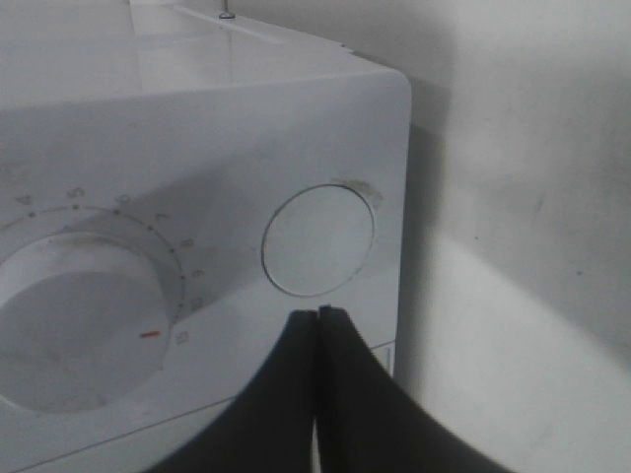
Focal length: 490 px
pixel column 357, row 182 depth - 137 millimetres
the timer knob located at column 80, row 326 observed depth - 101 millimetres
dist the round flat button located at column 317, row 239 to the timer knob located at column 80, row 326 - 63 millimetres
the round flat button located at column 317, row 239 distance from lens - 139 millimetres
